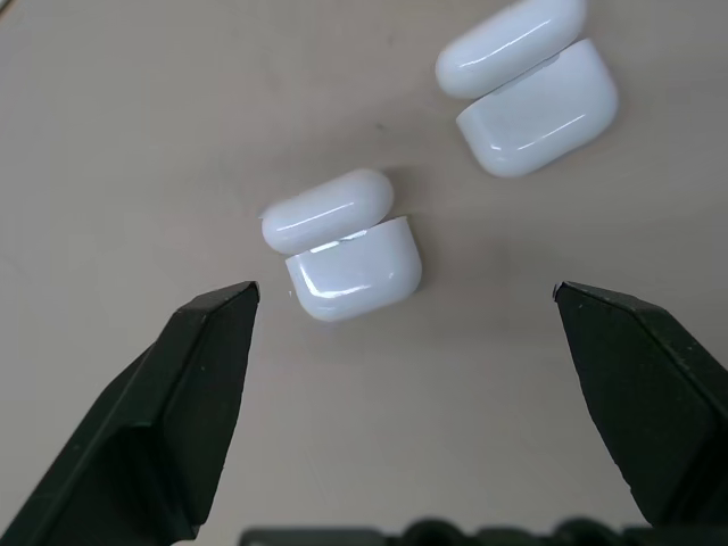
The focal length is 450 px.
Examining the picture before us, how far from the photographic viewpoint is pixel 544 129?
5.55 inches

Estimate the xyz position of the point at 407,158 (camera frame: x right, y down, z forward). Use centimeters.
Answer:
(1.8, -4.4, 16.9)

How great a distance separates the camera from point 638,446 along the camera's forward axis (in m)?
0.074

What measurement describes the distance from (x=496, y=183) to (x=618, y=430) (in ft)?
0.335

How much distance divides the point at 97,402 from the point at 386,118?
14.0cm

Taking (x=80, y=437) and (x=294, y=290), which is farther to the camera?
(x=294, y=290)

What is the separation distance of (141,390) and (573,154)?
15.1 cm

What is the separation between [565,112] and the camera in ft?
0.455

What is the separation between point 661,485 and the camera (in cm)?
6.9

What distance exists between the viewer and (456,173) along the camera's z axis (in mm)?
165

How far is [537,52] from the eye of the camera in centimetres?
13.3

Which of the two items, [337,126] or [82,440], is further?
[337,126]

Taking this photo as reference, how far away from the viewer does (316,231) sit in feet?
0.517

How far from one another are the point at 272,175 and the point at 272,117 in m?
0.023

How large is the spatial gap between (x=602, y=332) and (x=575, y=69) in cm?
9.4

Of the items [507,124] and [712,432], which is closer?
[712,432]

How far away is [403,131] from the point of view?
0.168m

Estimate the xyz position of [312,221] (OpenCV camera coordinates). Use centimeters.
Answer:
(-1.7, -1.9, 15.6)

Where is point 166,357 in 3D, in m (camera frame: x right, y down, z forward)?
(-0.029, 0.012, 0.066)

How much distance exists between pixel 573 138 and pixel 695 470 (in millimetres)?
108

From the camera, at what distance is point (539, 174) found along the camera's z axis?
0.517 feet
